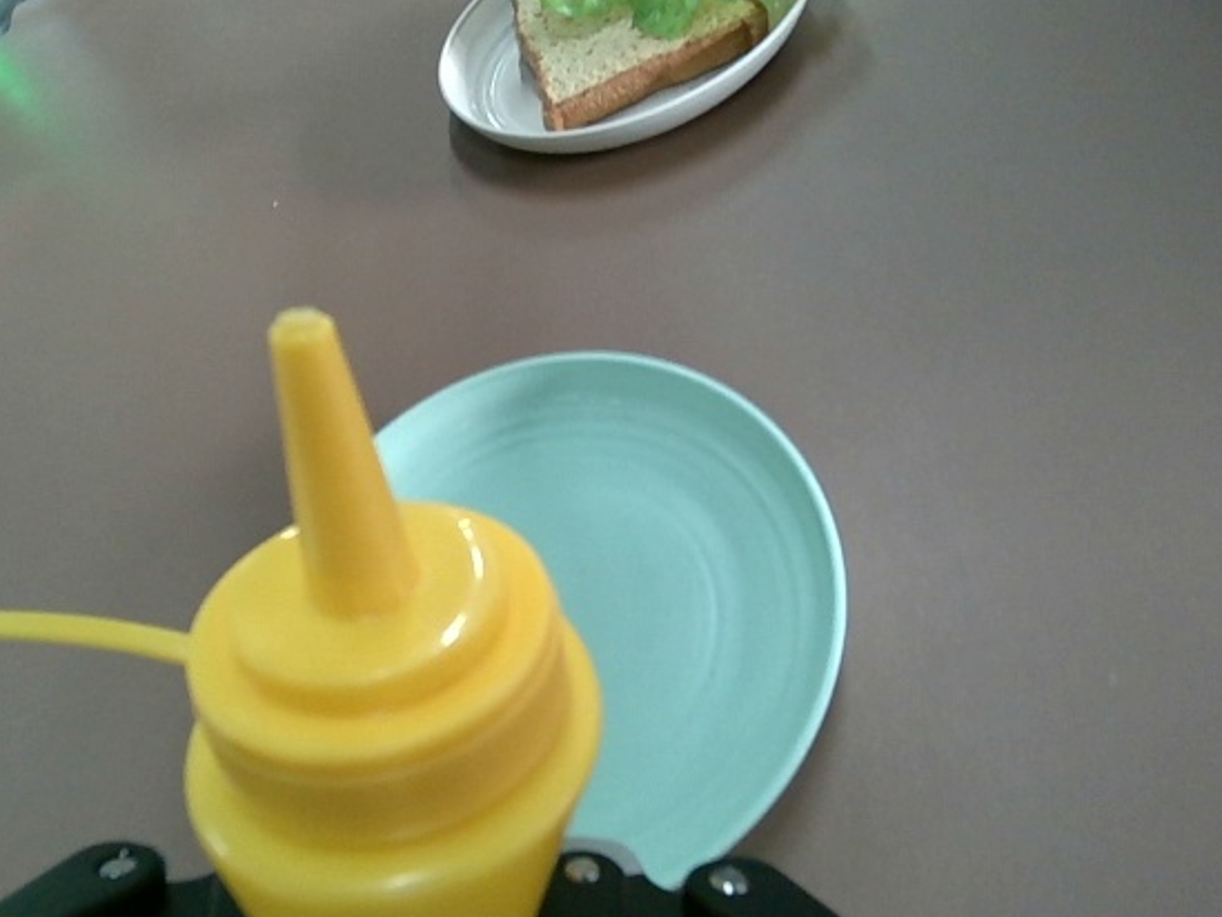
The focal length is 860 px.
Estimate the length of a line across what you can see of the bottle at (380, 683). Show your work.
Real size ≈ 4.6 cm
Edge pixels: (193, 635), (598, 740)
Apparent size = √((598 - 193)² + (740 - 635)²) = 418 px
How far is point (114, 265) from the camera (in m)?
0.526
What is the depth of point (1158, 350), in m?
0.278
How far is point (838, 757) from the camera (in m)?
0.246
